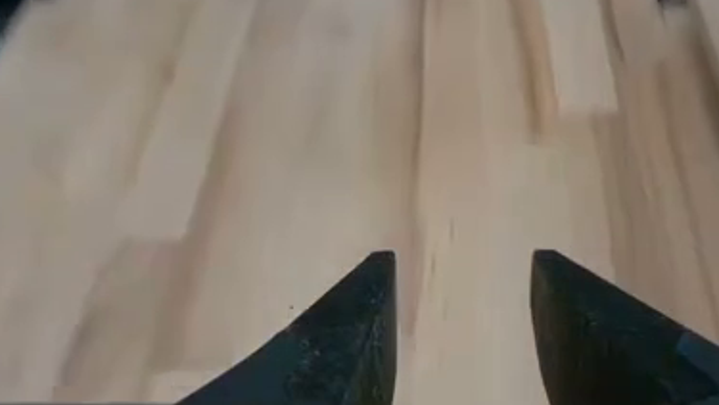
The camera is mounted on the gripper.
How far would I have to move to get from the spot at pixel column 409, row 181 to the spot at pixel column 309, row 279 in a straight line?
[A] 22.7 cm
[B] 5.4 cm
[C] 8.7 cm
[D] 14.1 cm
C
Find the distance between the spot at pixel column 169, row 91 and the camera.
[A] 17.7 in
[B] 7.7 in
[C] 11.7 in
A
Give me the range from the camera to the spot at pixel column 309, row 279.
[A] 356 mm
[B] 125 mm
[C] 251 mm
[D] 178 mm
A
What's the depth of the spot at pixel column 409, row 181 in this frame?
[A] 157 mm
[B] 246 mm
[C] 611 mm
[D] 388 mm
D
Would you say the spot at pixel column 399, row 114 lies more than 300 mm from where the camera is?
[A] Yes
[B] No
A
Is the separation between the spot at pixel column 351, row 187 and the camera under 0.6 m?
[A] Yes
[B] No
A
